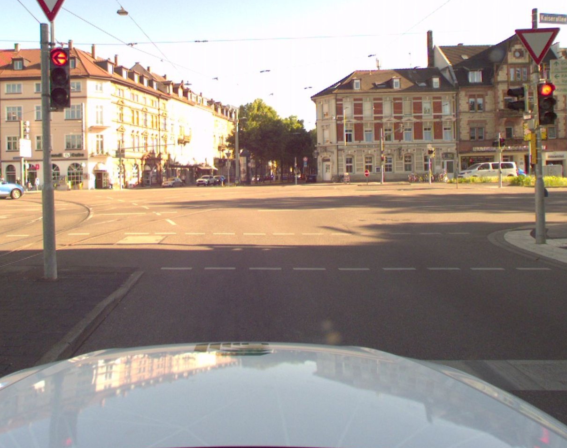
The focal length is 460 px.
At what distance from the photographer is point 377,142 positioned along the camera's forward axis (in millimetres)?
58291

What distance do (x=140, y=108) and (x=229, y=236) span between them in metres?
60.0

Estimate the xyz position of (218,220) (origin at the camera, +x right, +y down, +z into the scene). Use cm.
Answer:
(-198, -10, 1338)

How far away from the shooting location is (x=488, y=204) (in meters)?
18.9

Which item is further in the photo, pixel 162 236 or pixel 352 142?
pixel 352 142

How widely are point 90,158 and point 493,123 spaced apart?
167 feet

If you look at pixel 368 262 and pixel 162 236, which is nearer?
pixel 368 262

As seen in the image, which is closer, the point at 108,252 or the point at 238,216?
the point at 108,252

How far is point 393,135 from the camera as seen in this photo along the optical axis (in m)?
58.9

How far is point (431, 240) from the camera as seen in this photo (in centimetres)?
1028

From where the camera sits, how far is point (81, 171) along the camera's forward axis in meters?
54.9

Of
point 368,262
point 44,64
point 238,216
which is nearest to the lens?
point 44,64

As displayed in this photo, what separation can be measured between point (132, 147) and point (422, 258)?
53057 millimetres

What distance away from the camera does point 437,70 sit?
206 ft

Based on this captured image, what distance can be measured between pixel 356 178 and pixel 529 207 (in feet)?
135

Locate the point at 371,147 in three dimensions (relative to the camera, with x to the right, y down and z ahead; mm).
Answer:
(10672, -9602, 58537)

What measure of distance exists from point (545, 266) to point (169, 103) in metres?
72.9

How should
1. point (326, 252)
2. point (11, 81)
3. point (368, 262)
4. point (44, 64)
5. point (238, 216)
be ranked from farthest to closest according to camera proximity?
point (11, 81), point (238, 216), point (326, 252), point (368, 262), point (44, 64)

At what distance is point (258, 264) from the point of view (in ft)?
24.5

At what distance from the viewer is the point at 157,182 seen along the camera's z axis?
7078 cm

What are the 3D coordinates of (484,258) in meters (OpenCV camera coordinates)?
(3.34, 0.53, 8.40)

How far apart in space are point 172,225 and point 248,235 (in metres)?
2.80

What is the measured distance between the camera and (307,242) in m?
9.62
